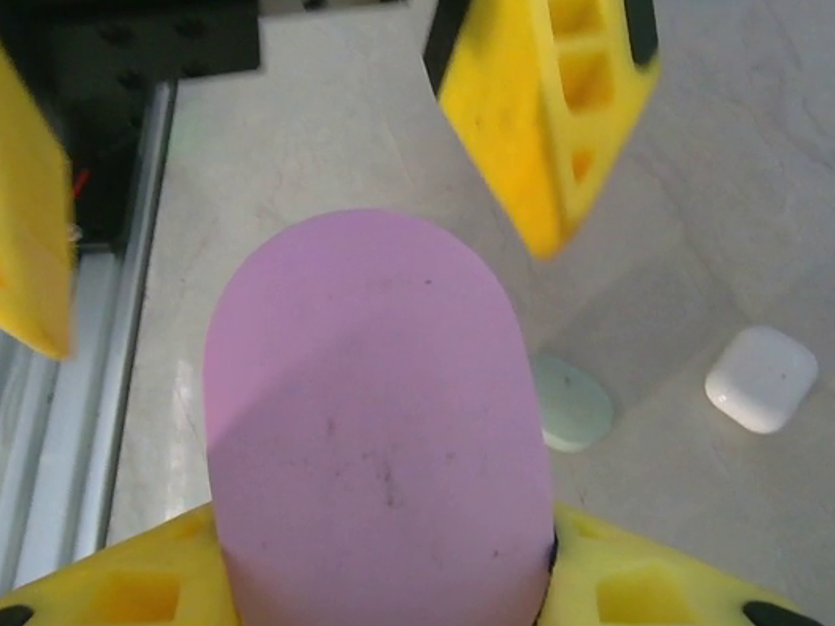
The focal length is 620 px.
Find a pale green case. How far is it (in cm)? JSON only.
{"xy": [569, 404], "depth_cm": 32.7}
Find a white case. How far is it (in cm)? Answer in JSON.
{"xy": [762, 376], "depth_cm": 33.5}
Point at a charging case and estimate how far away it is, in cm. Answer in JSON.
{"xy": [371, 446], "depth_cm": 7.1}
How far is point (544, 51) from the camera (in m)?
0.11
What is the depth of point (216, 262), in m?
0.41
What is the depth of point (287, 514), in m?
0.07
